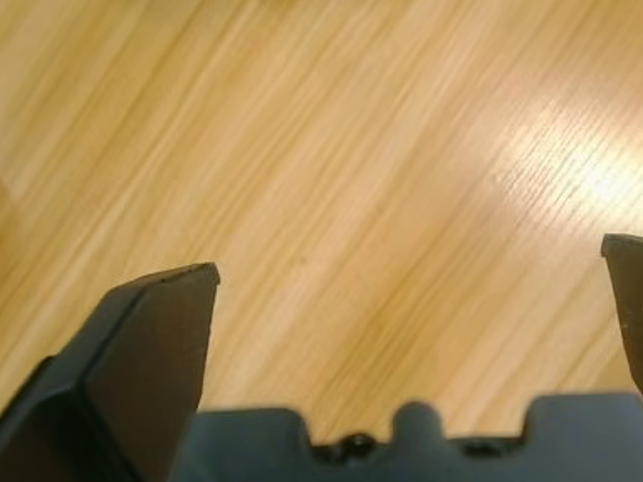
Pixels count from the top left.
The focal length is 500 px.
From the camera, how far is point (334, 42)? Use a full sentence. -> From where the picture was taken, point (334, 42) is about 23.2cm away.
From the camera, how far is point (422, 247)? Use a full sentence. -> From where the picture was taken, point (422, 247) is about 22.1cm away.
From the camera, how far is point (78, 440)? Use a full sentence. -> From where the picture was taken, point (78, 440) is about 7.9cm away.
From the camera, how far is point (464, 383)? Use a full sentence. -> From where the picture was taken, point (464, 383) is about 21.4cm away.
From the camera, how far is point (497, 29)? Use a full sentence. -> From where the picture was taken, point (497, 29) is about 22.3cm away.
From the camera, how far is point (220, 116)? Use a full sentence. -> From where the picture was taken, point (220, 116) is about 23.6cm away.
